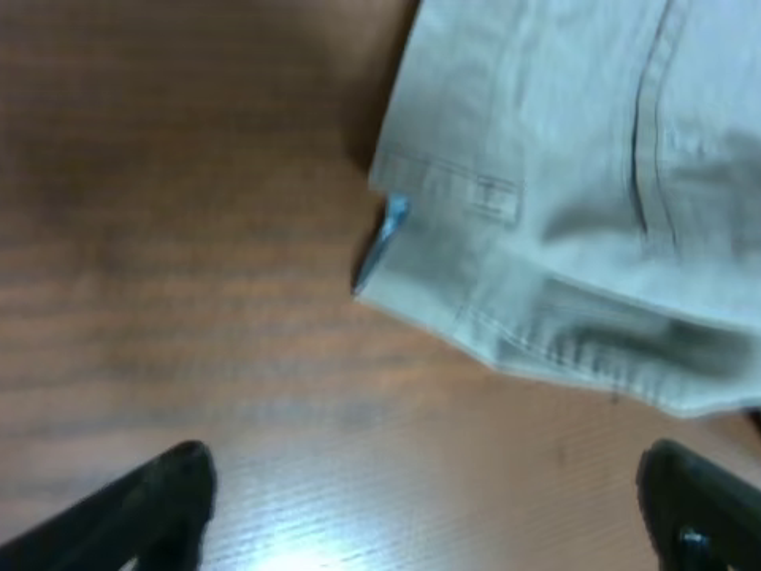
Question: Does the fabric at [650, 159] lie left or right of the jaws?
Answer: right

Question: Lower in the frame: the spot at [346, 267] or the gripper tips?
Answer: the gripper tips

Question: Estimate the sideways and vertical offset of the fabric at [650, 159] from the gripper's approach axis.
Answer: 9.8 cm right, 2.2 cm up

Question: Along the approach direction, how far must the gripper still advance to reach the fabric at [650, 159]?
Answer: approx. 15.9 cm

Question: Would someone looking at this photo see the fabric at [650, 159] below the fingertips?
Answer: no

